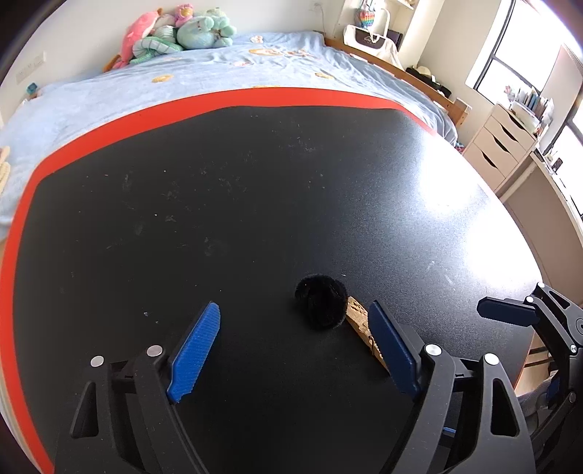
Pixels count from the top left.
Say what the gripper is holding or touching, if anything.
nothing clearly held

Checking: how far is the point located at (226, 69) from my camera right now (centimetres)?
49.7

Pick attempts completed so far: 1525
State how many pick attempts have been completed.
1525 pick attempts

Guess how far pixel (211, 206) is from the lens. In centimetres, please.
15.4

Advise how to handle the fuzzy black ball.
grip it gently to avoid squashing it

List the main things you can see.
black table with red edge, fuzzy black ball, wooden stick-like piece, bed, plush toys, drawers

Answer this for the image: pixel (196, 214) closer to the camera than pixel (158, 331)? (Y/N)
N.

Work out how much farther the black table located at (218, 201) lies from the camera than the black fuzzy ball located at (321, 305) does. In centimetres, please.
4.2

